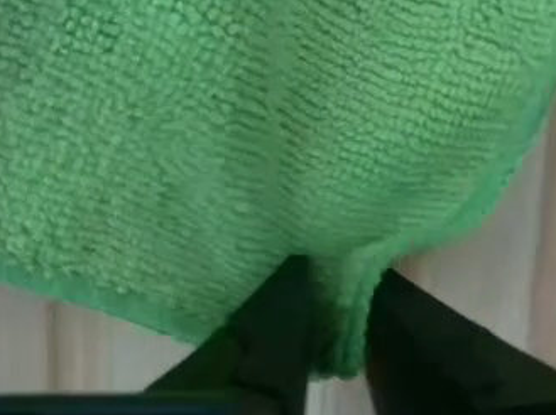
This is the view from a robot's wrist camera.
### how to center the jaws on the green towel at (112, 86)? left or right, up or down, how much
Move 0.039 m to the left and 0.039 m up to align with the green towel.

